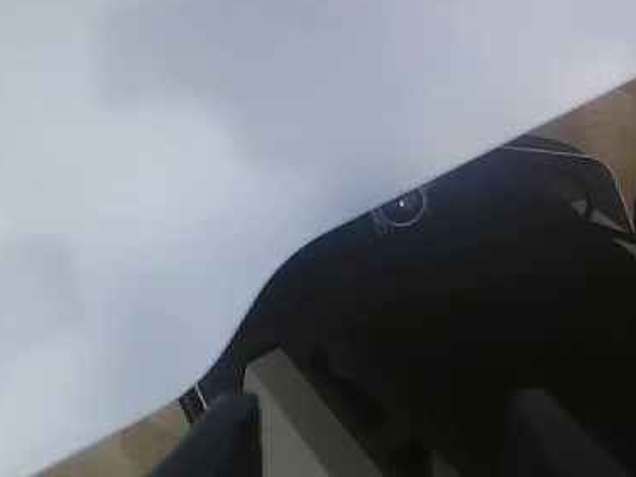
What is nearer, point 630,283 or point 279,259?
point 279,259

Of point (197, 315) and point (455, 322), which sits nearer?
point (197, 315)

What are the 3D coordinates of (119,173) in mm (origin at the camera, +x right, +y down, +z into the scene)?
(-53, -18, 228)

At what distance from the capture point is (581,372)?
20.15 inches

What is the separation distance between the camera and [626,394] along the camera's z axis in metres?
0.48

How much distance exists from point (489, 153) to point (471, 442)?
0.32 meters

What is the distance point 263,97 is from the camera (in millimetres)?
235

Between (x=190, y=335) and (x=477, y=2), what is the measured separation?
5.05 inches

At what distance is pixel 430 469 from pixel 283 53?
1.276 feet

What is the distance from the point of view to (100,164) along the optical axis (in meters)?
0.23

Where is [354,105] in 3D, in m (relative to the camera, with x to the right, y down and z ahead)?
(0.011, -0.038, 0.240)

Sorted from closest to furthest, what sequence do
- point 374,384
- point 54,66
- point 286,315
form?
point 54,66
point 374,384
point 286,315

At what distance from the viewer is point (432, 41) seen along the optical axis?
0.24m

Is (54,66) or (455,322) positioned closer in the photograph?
(54,66)

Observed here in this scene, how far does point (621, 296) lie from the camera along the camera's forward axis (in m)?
0.56

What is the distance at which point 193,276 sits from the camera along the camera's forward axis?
0.23 m

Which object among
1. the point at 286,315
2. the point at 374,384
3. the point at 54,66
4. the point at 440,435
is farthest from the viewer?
the point at 286,315

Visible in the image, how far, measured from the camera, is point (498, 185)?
0.77 meters

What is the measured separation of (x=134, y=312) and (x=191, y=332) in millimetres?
16

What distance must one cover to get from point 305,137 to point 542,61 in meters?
0.08

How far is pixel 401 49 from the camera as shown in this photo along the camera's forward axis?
0.24m

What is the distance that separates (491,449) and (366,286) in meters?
0.23

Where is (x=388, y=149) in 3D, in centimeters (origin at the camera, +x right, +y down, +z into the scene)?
(2.0, -2.6, 24.2)
